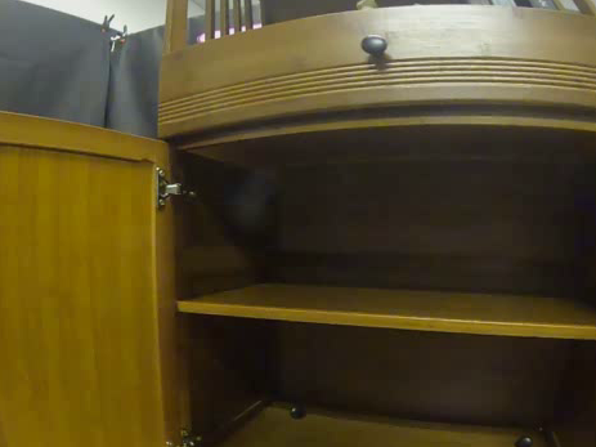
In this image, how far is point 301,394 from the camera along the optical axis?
0.77 m

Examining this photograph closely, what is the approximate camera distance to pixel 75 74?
1068 millimetres

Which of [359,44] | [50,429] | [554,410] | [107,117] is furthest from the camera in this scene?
[107,117]

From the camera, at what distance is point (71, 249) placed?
35.9cm

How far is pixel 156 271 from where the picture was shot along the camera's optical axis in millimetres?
452

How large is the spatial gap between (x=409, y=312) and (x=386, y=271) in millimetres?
304

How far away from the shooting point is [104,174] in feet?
1.31

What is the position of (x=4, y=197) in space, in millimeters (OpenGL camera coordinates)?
(-251, 40, -297)

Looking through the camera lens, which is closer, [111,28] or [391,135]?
[391,135]

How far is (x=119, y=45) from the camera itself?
1.19 m

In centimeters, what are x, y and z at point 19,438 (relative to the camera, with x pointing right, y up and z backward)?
(-26.1, -22.1, -27.4)

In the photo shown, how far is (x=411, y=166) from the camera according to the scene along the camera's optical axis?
68.7 cm

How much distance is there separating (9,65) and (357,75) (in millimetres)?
1009

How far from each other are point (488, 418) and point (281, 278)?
0.50 m

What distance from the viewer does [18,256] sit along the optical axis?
30.7cm

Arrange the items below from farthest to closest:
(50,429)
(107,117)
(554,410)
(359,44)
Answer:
(107,117)
(554,410)
(359,44)
(50,429)

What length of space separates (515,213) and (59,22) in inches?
52.68

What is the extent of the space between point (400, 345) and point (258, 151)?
466 mm

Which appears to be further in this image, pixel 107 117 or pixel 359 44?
pixel 107 117

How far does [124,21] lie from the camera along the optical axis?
125.9 cm

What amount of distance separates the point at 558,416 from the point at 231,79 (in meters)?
0.74

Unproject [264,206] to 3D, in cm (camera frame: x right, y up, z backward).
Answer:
(-5.6, 3.3, -71.0)

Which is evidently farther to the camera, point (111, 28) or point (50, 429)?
point (111, 28)
